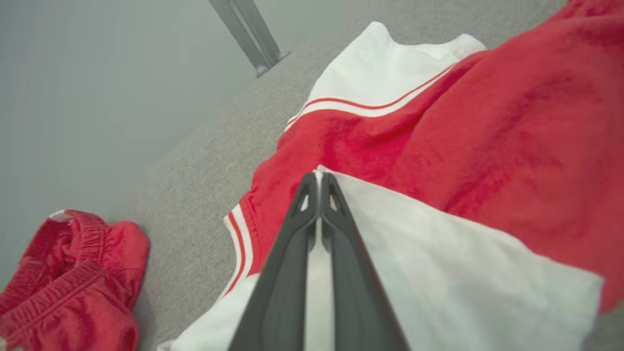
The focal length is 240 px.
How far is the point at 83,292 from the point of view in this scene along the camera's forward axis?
0.482 feet

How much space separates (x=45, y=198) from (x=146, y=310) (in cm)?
56.5

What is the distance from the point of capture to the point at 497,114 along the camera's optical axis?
0.10 metres

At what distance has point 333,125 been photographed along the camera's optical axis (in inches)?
6.12

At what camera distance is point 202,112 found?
1.923 ft

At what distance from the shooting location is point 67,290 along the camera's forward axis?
0.14 m

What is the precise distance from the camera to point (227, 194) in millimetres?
202

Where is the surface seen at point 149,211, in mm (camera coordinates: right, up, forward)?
(-165, -46, 240)

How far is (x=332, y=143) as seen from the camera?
0.16 meters

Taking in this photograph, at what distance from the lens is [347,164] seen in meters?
0.16

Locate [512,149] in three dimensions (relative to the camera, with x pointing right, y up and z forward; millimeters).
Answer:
(90, 8, 105)

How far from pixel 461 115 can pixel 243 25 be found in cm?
55.7

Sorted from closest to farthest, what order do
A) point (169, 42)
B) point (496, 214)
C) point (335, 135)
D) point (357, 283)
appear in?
point (357, 283) < point (496, 214) < point (335, 135) < point (169, 42)

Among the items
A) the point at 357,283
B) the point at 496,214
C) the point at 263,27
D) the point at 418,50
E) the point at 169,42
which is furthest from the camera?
the point at 263,27

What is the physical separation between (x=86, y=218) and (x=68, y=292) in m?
0.11

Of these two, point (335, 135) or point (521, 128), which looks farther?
point (335, 135)

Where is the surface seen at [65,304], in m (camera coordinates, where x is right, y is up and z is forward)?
(-0.154, -0.086, 0.138)

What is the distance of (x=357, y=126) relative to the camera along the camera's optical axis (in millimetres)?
157

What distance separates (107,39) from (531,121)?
60.7 cm

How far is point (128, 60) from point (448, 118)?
0.57m

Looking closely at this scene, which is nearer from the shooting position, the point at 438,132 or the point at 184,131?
the point at 438,132

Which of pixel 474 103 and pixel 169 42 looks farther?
pixel 169 42

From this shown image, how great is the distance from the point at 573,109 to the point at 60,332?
293mm
